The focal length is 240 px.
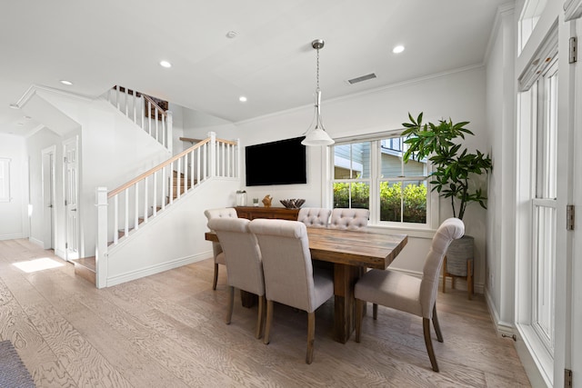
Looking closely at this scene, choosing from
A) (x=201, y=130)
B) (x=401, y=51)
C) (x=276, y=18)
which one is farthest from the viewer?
(x=201, y=130)

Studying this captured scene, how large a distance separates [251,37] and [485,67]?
9.09 ft

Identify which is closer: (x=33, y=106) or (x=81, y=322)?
(x=81, y=322)

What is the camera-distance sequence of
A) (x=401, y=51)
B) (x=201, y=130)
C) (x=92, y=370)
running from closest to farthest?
(x=92, y=370), (x=401, y=51), (x=201, y=130)

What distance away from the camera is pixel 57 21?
216cm

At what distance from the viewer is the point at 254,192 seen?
5.13 m

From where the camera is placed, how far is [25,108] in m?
4.05

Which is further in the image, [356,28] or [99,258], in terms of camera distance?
[99,258]

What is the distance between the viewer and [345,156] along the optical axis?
413 cm

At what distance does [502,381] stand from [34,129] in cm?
873

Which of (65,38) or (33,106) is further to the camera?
(33,106)

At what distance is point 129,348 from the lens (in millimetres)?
1925

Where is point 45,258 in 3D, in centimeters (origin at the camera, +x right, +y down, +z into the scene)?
(-461, 121, 455)

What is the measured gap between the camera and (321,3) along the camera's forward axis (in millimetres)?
1985

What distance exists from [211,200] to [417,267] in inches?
143

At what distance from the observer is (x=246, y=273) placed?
207 cm

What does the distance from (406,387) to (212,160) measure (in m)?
4.27

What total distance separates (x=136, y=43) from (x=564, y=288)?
12.3ft

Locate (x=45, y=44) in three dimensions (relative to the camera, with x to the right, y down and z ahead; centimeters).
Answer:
(-253, -154, 250)

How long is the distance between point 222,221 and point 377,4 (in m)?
2.20

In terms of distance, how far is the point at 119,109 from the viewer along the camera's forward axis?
14.3ft

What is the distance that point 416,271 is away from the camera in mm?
3412

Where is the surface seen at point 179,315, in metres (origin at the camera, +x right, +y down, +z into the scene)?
(-1.11, 1.22, 2.42)
